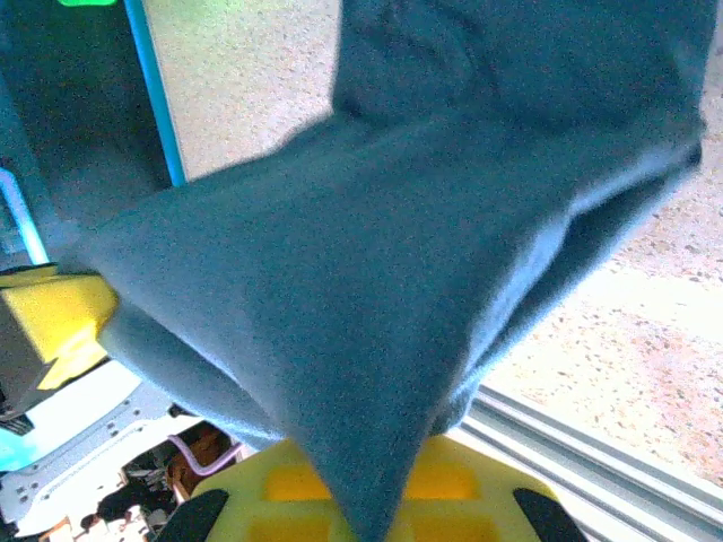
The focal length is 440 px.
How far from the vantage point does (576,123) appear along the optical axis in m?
0.20

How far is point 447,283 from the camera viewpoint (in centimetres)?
12.7

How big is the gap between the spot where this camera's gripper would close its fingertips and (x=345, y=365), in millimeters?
18

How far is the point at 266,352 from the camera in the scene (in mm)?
113

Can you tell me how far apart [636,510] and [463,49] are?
291 mm

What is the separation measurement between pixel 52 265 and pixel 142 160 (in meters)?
0.56

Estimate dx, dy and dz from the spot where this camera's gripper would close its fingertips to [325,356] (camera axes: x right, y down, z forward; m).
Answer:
(-0.010, -0.015, 0.014)

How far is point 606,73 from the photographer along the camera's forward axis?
0.618ft

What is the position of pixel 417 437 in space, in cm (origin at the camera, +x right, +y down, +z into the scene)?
(1.0, 2.9, 7.9)

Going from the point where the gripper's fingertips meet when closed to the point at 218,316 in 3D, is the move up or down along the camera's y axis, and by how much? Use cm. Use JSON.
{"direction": "up", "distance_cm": 2.2}

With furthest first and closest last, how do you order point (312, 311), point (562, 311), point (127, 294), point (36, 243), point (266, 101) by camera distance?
point (36, 243) > point (266, 101) > point (562, 311) > point (127, 294) > point (312, 311)

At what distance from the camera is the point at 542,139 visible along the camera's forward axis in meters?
0.20

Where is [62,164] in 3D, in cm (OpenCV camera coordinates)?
(-43.8, -16.2, 63.8)

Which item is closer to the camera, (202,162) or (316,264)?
(316,264)

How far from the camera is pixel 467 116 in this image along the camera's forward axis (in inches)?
8.75

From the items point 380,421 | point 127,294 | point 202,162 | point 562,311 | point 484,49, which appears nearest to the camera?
point 380,421

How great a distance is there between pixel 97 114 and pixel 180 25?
23.4cm

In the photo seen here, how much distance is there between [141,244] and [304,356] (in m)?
0.10

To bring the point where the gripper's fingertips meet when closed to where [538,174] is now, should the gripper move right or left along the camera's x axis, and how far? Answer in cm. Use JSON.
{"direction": "right", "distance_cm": 6.8}

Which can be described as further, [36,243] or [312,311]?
[36,243]

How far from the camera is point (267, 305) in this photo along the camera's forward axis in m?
0.13

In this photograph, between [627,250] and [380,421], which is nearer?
[380,421]

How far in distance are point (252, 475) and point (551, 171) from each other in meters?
0.16

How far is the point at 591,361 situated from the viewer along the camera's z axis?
26.1cm

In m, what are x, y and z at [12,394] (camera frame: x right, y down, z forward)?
(-0.152, 0.052, 0.190)

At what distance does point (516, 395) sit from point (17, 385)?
29.0 cm

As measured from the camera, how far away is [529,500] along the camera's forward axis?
60 mm
